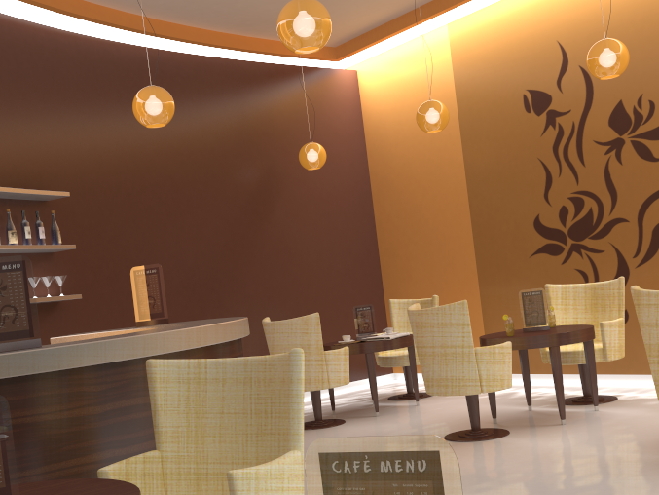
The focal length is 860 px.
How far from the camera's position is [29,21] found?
7.44 m

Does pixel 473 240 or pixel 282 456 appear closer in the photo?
pixel 282 456

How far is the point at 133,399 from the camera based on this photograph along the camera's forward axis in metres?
3.81

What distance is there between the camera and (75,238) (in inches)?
297

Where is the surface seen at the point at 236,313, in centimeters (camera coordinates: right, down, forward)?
(-98, 69, 902)

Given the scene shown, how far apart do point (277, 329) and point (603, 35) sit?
395 cm

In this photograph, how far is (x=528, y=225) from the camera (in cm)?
875

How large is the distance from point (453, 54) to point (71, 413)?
6852mm

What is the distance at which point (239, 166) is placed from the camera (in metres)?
9.31

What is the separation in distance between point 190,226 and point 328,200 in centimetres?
199

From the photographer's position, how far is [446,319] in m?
6.06

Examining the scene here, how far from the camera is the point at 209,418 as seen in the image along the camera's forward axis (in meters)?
3.27

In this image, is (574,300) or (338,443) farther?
(574,300)

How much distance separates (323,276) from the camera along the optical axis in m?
9.92

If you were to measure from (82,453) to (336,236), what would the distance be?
6.67 meters

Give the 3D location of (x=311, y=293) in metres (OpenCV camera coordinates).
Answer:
(-0.20, 0.53, 9.78)

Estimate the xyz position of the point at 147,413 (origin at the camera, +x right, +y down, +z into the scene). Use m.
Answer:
(-0.82, 0.75, 3.85)

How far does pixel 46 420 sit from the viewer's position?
3.56 metres

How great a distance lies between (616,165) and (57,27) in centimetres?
524

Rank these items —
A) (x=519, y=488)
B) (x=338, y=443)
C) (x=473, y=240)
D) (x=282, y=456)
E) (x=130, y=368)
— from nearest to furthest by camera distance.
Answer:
(x=338, y=443)
(x=282, y=456)
(x=130, y=368)
(x=519, y=488)
(x=473, y=240)

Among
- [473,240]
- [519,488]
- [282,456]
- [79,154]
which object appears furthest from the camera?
[473,240]

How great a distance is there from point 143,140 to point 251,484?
622 cm

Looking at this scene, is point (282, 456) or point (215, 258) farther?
point (215, 258)
